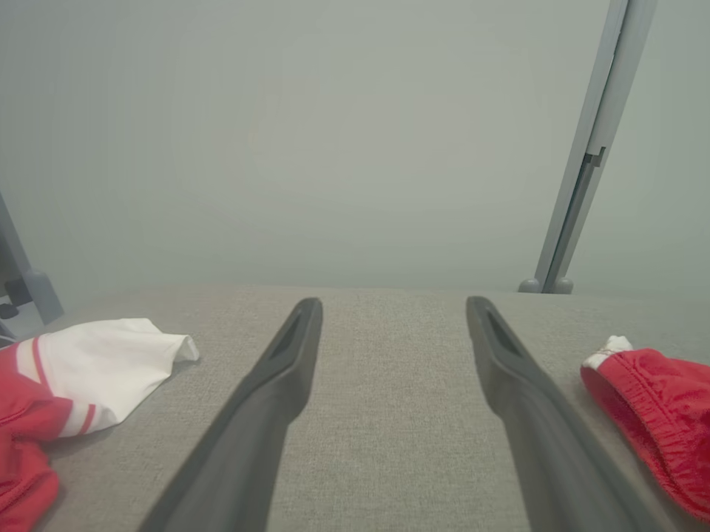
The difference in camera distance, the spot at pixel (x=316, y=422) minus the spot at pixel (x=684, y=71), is -0.28 m.
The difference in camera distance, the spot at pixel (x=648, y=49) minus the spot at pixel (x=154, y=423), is 0.27 m.
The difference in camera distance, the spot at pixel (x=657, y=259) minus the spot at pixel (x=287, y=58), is 0.11 m.
